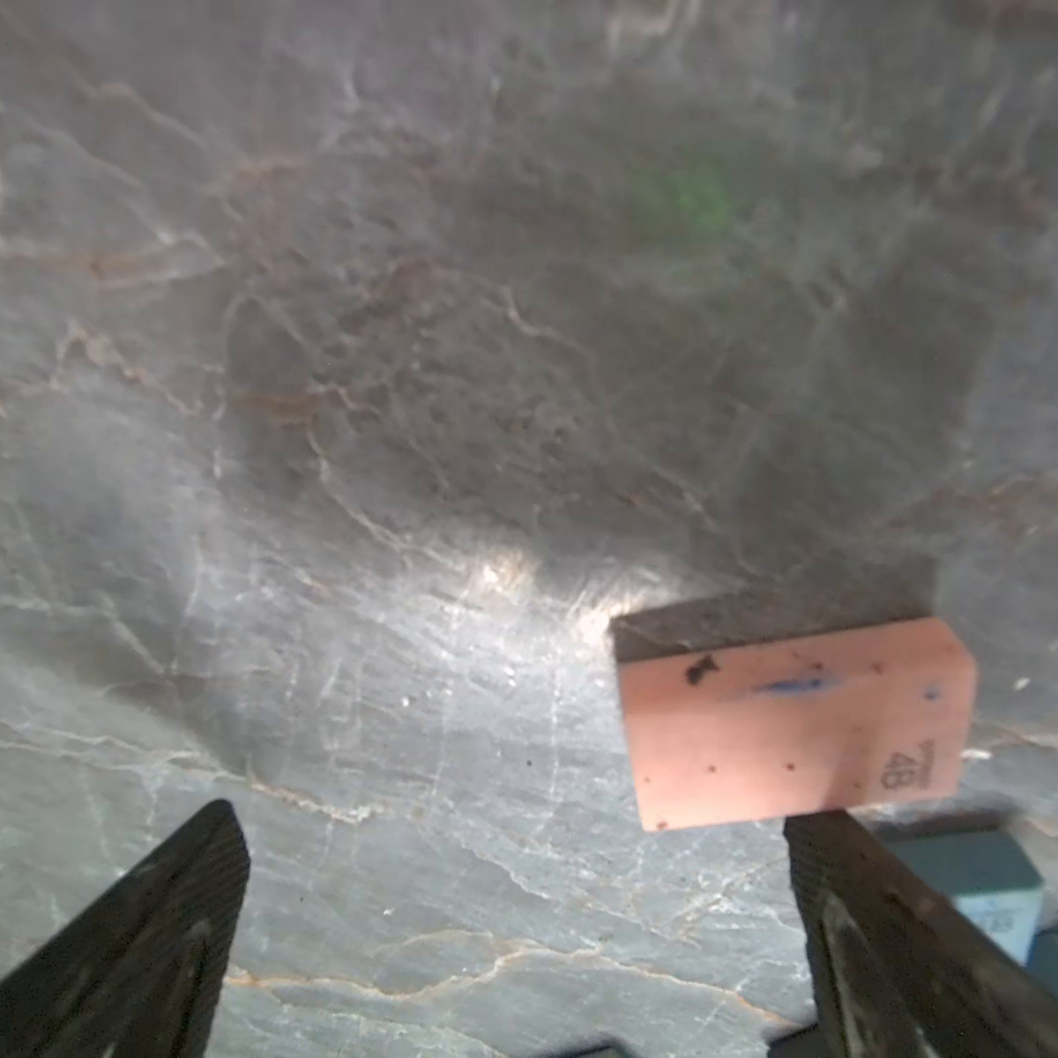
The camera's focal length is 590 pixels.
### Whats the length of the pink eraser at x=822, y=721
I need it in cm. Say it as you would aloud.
Five centimetres.

